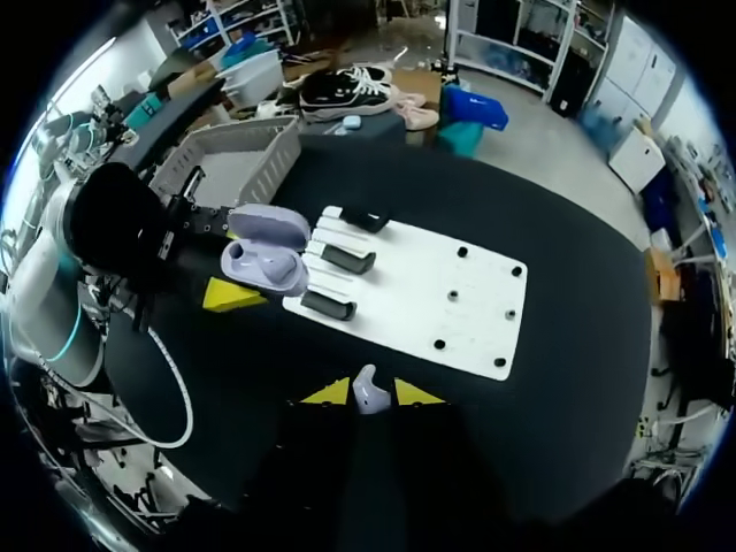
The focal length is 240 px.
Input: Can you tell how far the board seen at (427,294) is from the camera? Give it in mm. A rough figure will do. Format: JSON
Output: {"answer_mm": 288}
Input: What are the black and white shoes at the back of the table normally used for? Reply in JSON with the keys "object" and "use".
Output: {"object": "shoes", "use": "worn on the feet for walking"}
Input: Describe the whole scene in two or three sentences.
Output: A gripper with yellow tips holds a small light purple earbud over a dark table, while another robot arm is on the left by an open case of the same colour. A white board with black fittings lies on the table, with a grey basket and some shoes behind it. The room around it looks like a cluttered workshop or lab with shelves and cabinets.
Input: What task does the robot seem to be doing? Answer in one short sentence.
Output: It seems to be putting an earbud into its charging case or taking it out.
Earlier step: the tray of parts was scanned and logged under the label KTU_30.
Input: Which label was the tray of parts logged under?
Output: KTU_30
